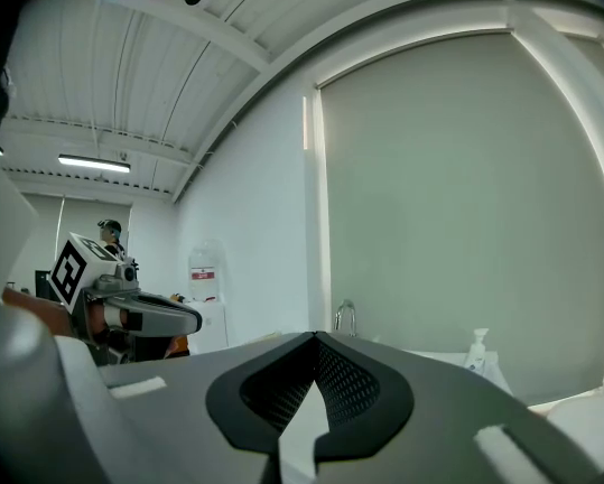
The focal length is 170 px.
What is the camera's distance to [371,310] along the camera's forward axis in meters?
0.688

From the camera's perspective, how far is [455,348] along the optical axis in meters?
0.426

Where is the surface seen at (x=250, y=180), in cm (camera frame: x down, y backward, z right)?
(-45.1, -120.5, -38.4)

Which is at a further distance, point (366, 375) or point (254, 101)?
point (254, 101)

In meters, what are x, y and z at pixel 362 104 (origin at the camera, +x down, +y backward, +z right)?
(-0.813, -0.802, 0.332)

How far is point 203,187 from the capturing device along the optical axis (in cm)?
209.9

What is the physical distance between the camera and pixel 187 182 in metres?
2.902

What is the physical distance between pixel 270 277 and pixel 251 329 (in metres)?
0.444

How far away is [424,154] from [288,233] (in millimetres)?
746

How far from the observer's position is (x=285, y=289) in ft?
2.790

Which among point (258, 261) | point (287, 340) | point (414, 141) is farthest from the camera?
point (258, 261)

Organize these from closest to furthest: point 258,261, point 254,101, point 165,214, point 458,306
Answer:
point 458,306, point 258,261, point 254,101, point 165,214

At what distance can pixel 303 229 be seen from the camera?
2.640 feet

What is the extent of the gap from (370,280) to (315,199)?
498 mm

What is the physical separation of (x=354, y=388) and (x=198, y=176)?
3.061 m

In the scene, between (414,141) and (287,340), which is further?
(414,141)

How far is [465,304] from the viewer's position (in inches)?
17.23

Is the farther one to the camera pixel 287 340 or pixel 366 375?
pixel 287 340

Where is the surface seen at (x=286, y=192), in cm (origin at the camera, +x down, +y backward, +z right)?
(-27.4, -91.5, -8.8)

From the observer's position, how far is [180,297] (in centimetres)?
266.7

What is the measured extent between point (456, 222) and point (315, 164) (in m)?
0.770

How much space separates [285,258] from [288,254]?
0.100 ft

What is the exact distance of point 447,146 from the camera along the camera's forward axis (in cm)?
51.4
